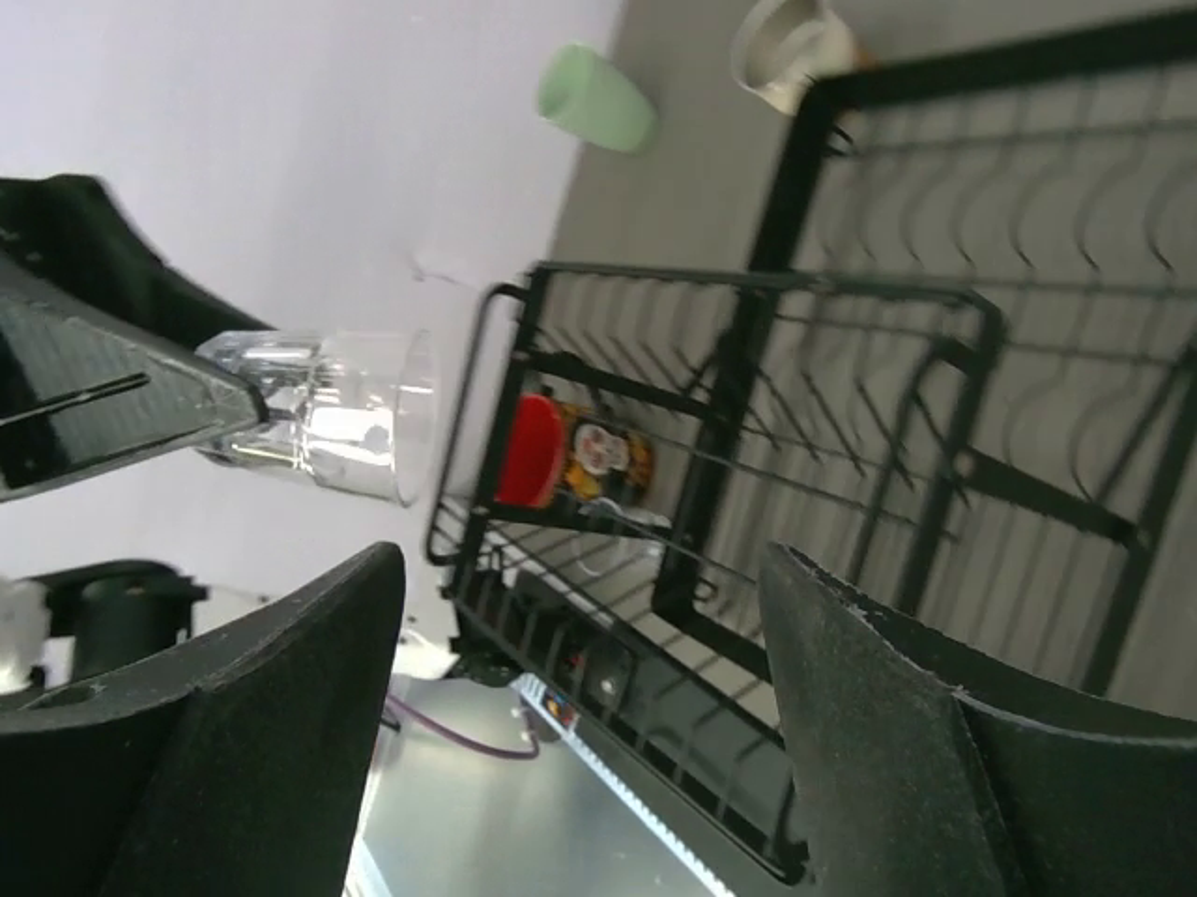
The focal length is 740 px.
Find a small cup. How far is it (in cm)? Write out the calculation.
Pixel: (588, 98)
Endpoints: (546, 71), (652, 132)
Size in the image = √((652 − 546)² + (132 − 71)²) = 122 px
True size ≈ 12.1 cm
Distance = focal length × true size ÷ size in the image = 740 × 12.1 ÷ 122 = 73.4 cm
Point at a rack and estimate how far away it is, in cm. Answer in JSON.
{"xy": [1040, 157], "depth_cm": 44.1}
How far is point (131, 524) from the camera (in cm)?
75.3
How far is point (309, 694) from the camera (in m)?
0.10
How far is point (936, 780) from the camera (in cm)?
7.3
